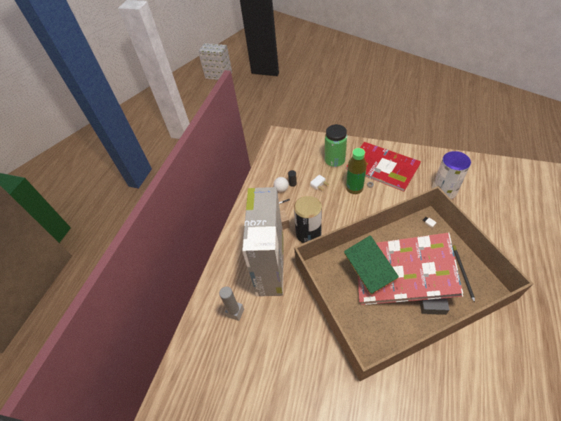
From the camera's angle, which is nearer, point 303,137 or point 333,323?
point 333,323

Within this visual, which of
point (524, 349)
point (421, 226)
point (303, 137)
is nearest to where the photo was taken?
point (524, 349)

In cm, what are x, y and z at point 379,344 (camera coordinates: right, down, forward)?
(20.8, 28.1, 78.0)

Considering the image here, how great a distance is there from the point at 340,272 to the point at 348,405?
0.938 ft

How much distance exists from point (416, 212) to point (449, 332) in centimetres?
32.7

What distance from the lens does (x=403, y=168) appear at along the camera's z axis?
1063 millimetres

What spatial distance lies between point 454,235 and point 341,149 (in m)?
0.37

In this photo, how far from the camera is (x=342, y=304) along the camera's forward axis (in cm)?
83.9

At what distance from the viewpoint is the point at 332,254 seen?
3.021 ft

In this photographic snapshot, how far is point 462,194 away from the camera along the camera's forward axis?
3.299ft

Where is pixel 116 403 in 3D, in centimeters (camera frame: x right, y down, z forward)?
(-38.1, 44.7, 86.0)

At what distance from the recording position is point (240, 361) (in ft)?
2.57

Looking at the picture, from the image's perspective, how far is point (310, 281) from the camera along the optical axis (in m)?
0.83

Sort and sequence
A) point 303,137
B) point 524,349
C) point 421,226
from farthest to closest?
point 303,137 > point 421,226 > point 524,349

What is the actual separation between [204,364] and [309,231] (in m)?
0.38

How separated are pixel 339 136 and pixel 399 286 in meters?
0.43

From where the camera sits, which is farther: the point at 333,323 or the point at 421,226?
the point at 421,226

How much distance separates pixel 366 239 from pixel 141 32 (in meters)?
1.85

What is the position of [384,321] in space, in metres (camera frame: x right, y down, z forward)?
(0.227, 0.241, 0.809)

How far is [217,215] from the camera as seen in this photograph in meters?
1.23

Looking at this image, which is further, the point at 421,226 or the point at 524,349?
the point at 421,226

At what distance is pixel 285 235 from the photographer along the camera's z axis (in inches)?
38.20

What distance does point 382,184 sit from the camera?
3.437 feet
